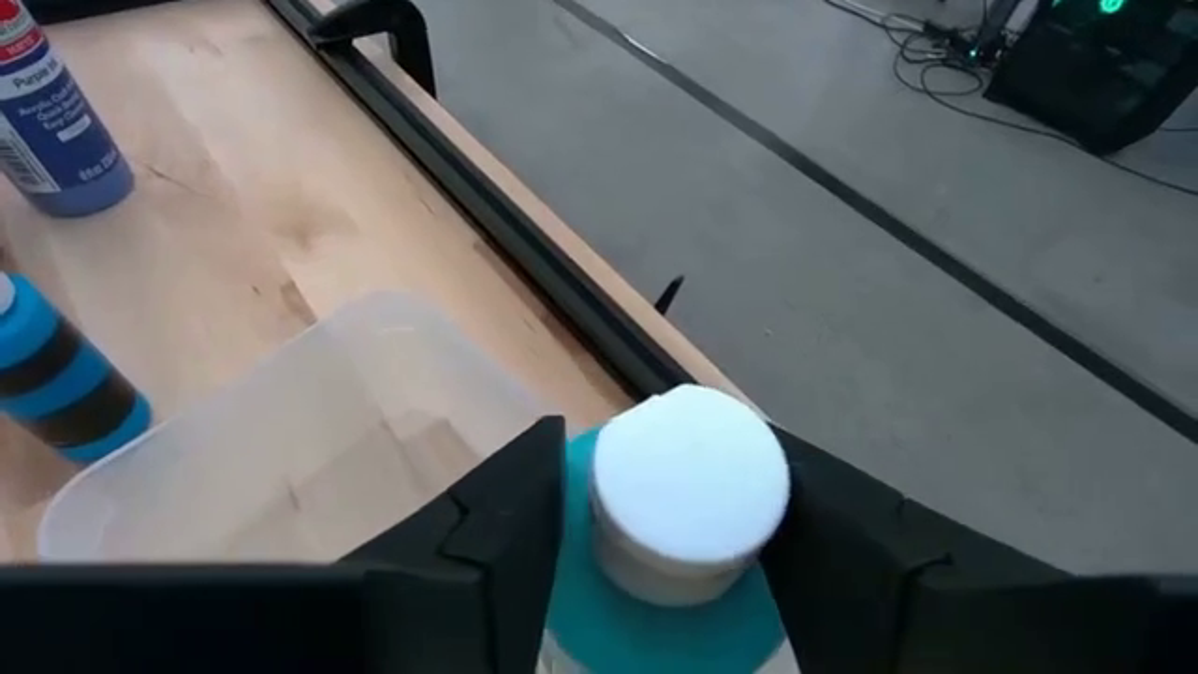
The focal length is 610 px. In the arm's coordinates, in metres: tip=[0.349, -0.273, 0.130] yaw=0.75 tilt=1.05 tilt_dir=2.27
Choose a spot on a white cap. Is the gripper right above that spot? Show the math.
White cap: at (689, 478)
Where the gripper would land: (658, 443)
Error right in the image ≈ 0.001 m
Error up in the image ≈ -0.016 m
Image right, in the arm's axes = (cos(yaw), sin(yaw)) = (cos(0.75), sin(0.75)) = (0.732, 0.682)
Image up, in the arm's axes = (-sin(yaw), cos(yaw)) = (-0.682, 0.732)
Move = error right × image right + error up × image up = 0.001 × (0.732, 0.682) + (-0.016) × (-0.682, 0.732) = (0.012, -0.011) m
New position = tip + move = (0.349, -0.273) + (0.012, -0.011) = (0.361, -0.284) m
Distance to move = √(0.012² + (-0.011)²) = 0.016 m
Lined up (within 0.02 m)? 0.016 < 0.02, so yes
